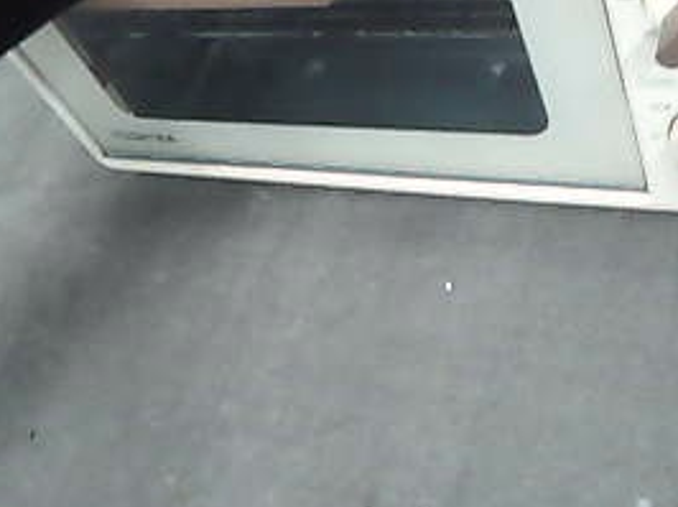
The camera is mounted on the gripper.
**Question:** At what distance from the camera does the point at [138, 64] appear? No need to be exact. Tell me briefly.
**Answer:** Maybe 54 cm.

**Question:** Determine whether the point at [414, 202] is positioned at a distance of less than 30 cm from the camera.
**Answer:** no

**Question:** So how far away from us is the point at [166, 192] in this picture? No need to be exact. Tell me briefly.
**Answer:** Looks like 65 cm.

